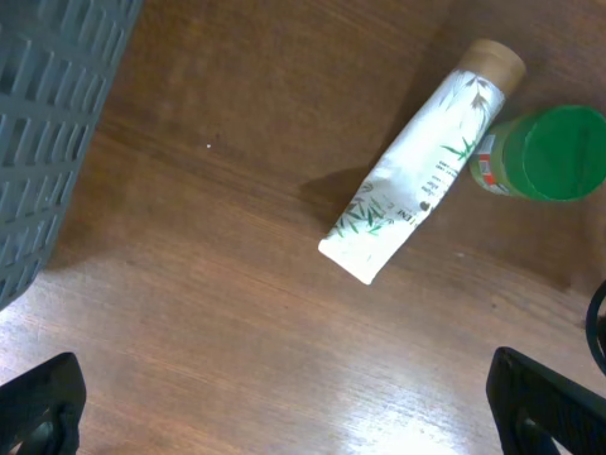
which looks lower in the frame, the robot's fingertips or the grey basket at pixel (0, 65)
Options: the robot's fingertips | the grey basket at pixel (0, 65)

the robot's fingertips

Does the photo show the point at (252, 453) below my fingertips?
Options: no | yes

yes

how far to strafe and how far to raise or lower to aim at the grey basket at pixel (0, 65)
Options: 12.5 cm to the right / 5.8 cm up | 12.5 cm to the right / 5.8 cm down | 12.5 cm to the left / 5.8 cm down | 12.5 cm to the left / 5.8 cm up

12.5 cm to the left / 5.8 cm up

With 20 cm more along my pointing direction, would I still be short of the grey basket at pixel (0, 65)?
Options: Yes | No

No

